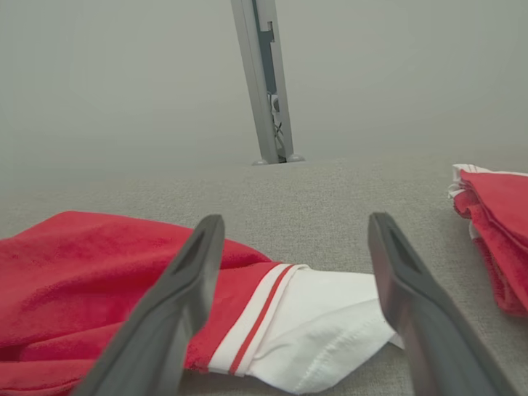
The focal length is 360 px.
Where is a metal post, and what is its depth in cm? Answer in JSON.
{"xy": [250, 34], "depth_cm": 65.0}
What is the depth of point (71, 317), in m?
0.195
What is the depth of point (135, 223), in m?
0.249
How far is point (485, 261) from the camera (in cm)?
25.6
